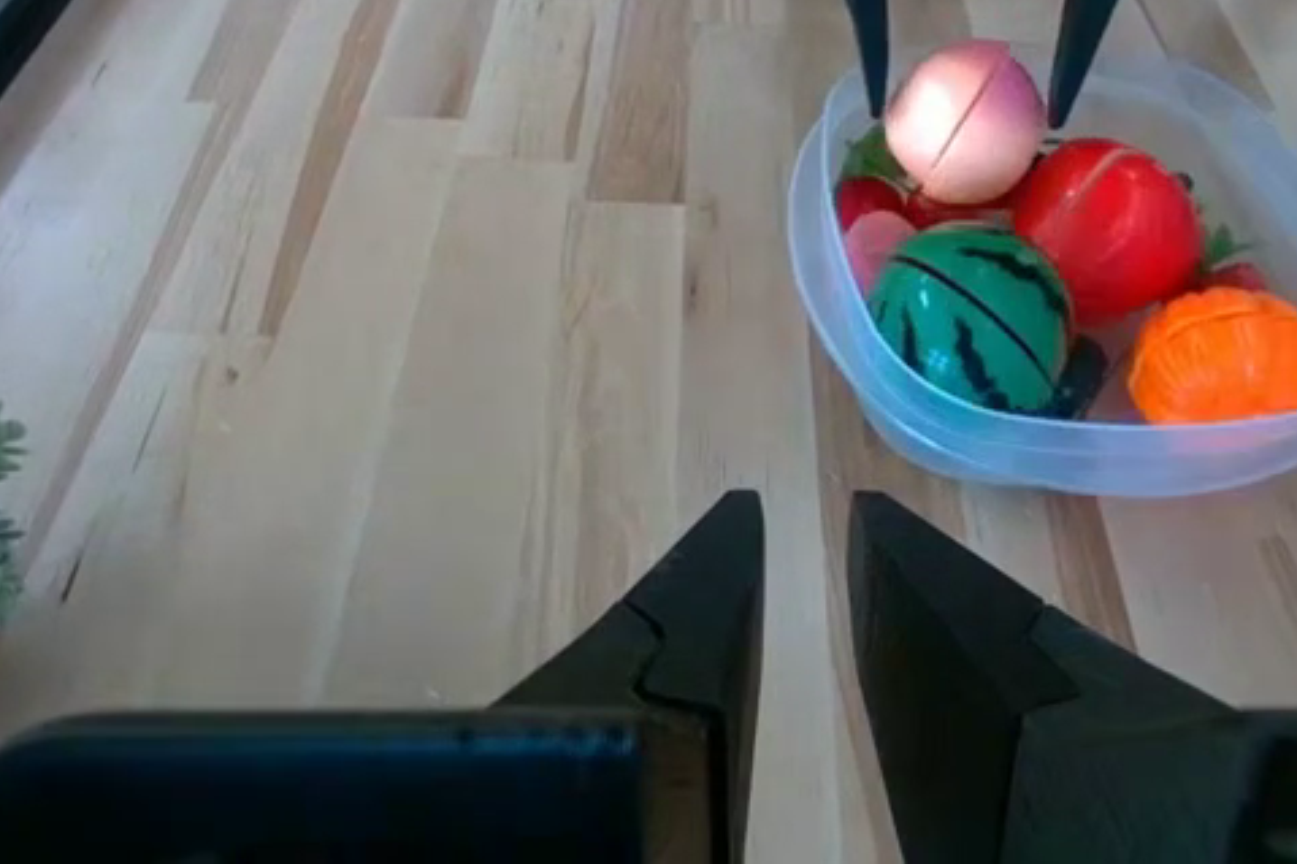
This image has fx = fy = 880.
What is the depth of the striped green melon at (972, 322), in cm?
25.4
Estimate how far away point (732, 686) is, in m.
0.066
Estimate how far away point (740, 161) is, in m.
0.349
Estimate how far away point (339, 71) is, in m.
0.366
